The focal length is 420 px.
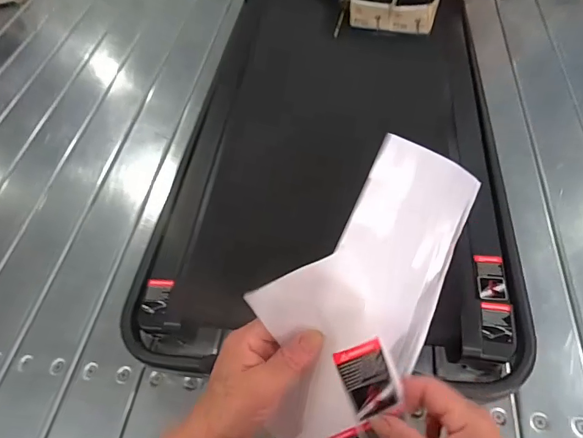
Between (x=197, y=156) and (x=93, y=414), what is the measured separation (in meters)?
0.419

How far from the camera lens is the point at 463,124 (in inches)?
27.94

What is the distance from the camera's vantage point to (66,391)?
607 mm

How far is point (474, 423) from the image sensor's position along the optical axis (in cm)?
27.6

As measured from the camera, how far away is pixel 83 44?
3.753ft

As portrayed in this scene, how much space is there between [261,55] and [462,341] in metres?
0.614

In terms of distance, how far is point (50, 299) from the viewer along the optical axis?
70.3cm

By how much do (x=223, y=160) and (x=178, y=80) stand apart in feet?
1.208

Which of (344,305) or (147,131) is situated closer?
(344,305)

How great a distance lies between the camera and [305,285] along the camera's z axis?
286mm

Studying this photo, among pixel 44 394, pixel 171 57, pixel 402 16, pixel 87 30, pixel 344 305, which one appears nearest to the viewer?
pixel 344 305

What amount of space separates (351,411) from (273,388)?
0.063 metres

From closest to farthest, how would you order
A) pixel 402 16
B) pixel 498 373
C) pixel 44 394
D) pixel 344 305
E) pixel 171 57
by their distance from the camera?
pixel 344 305
pixel 498 373
pixel 44 394
pixel 402 16
pixel 171 57

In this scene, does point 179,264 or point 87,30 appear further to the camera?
point 87,30

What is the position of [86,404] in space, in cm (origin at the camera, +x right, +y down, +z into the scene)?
(-27.7, 25.2, 59.3)

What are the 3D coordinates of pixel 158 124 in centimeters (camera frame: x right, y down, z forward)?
(-28.5, -20.3, 91.8)

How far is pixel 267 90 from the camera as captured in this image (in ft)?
2.570

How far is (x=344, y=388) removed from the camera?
0.300 m

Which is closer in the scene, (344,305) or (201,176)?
(344,305)

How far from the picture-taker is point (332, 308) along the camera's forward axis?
28.7 centimetres

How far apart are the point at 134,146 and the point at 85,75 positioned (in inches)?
11.37

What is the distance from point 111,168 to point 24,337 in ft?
1.133

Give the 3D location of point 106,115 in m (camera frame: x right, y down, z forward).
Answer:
(-0.406, -0.227, 0.944)
